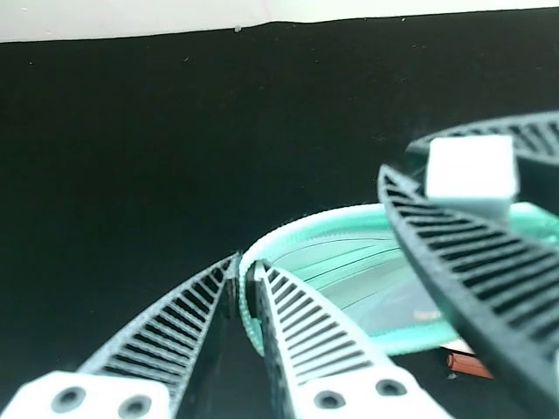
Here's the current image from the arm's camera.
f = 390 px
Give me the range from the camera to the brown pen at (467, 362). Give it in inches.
11.8 inches.
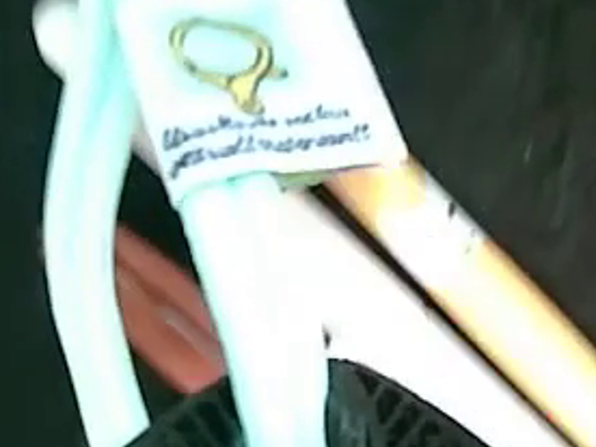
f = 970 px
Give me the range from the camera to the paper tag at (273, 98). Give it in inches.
4.9 inches.
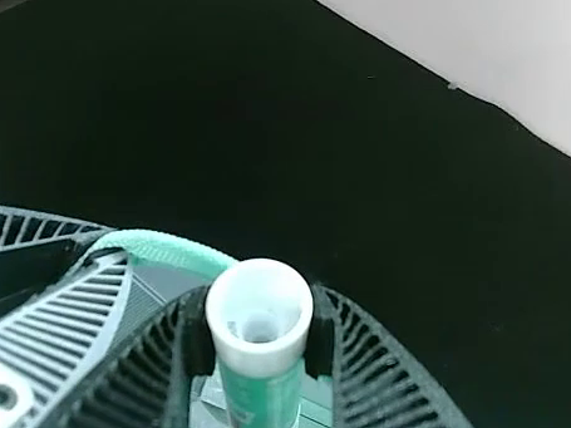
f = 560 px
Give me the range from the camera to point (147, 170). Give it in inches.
16.8 inches.
